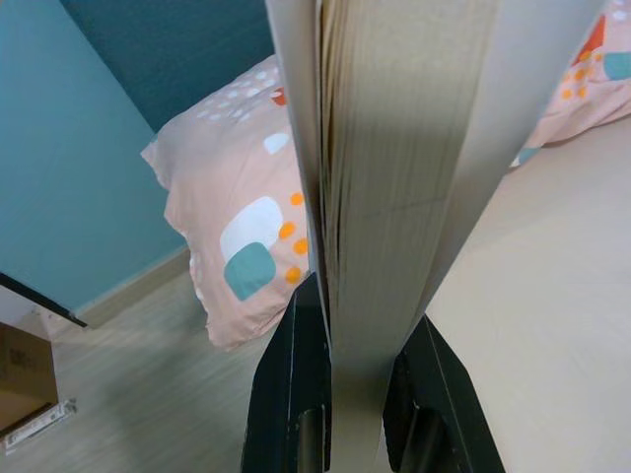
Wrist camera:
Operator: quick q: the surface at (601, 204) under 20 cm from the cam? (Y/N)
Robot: N
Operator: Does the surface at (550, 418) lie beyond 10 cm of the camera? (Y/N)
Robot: Y
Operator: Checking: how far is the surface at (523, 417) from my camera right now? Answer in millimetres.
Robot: Roughly 270 mm.
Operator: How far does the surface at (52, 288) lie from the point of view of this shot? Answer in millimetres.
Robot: That's 885 mm.
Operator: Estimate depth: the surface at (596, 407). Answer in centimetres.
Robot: It's roughly 26.5 cm from the lens.
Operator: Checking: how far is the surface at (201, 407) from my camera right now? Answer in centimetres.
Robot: Depth: 82.9 cm.
